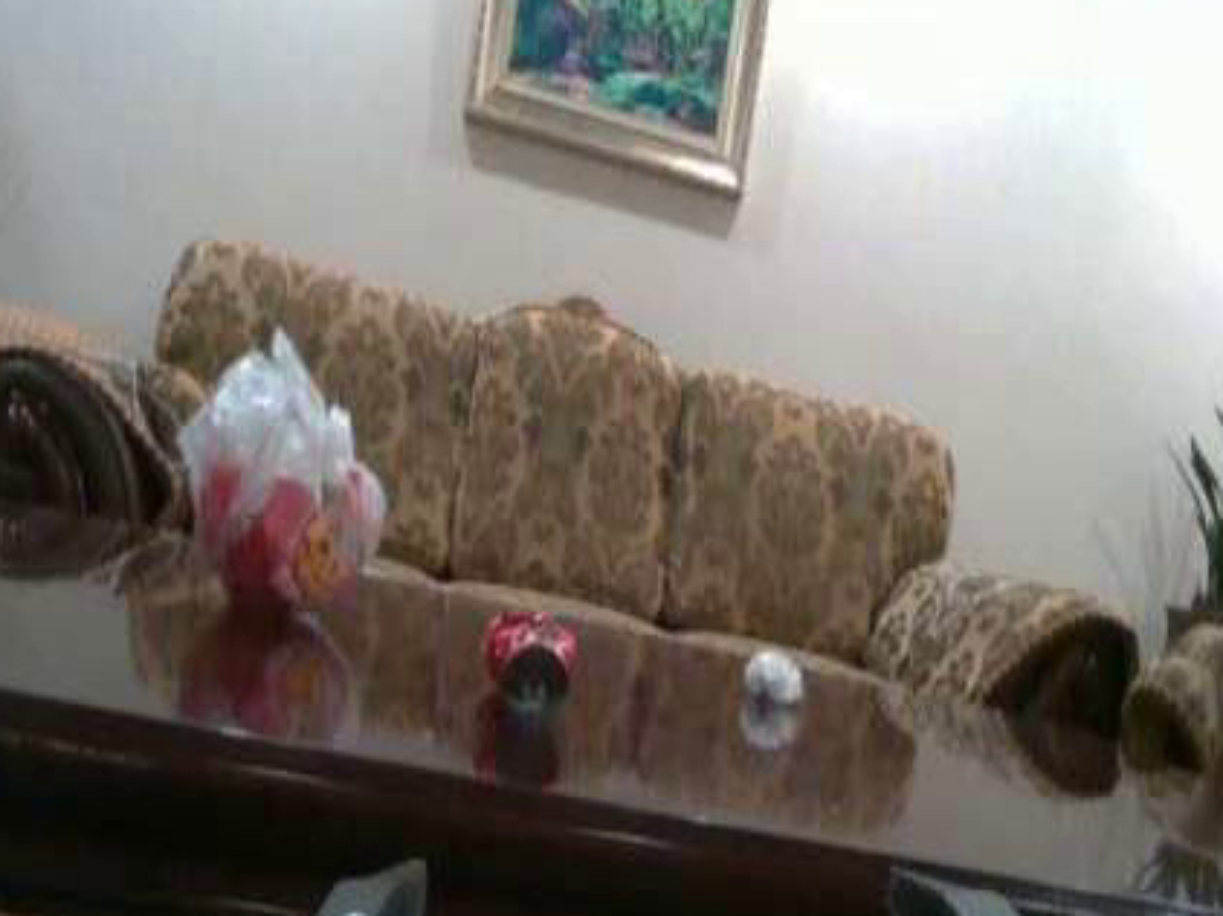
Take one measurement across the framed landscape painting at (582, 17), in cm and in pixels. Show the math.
True span ~ 77.3 cm
Opposite edges: (481, 5), (763, 40)
Span in pixels = sqrt((763 - 481)**2 + (40 - 5)**2) = 284 px
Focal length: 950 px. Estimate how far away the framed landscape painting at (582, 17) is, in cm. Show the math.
Distance = focal length * true span / span in pixels = 950 * 77.3 / 284 = 258.6 cm
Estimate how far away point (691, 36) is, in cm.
259.3
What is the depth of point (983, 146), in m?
2.72
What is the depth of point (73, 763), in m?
0.50
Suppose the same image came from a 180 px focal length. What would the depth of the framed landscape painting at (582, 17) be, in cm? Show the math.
Distance = focal length * true span / span in pixels = 180 * 77.3 / 284 = 49.0 cm
